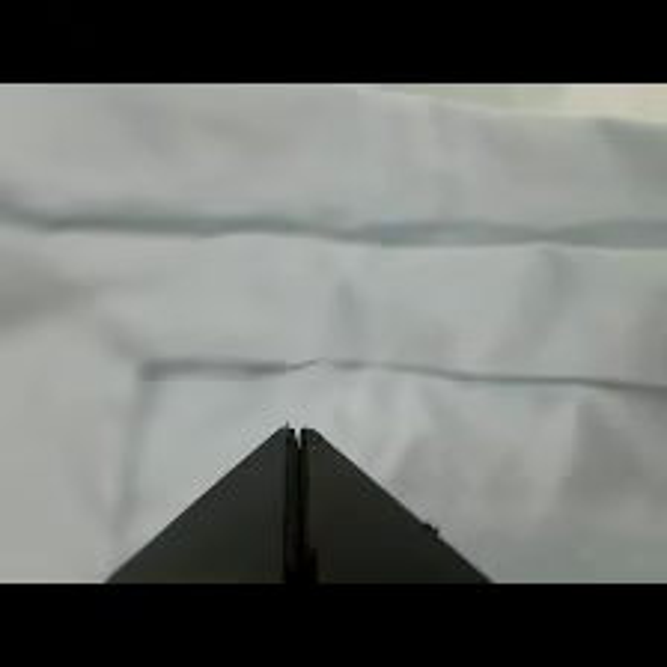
Please determine how far apart the surface at (263, 317) and the surface at (254, 397) are.
Answer:
0.028m.
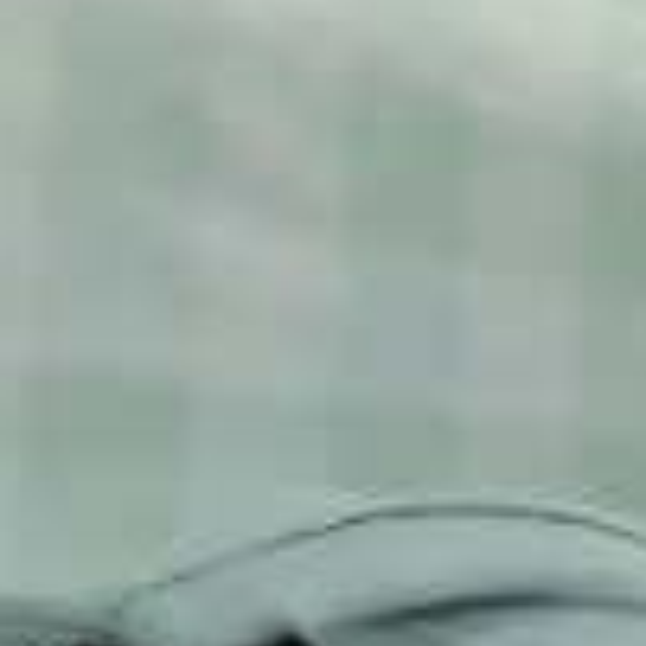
Please determine how far apart the surface at (604, 28) and the surface at (188, 335) are.
Answer:
0.156m.
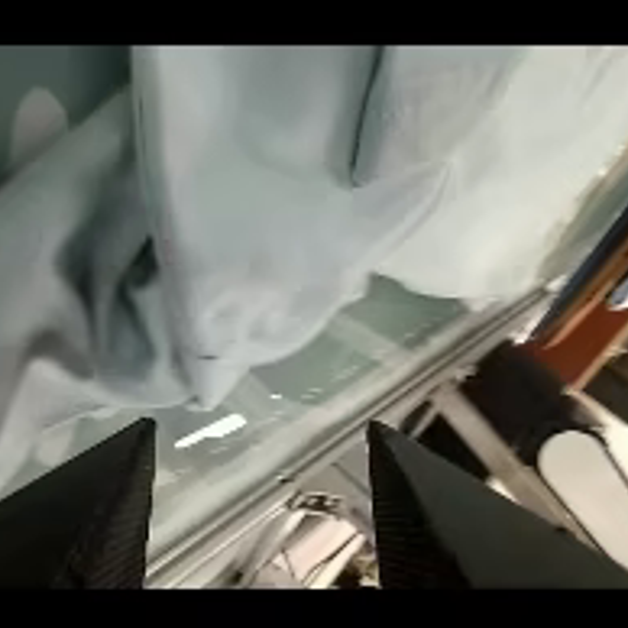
Please determine how far apart the surface at (101, 98) and the surface at (63, 134) are.
Answer:
0.010m.
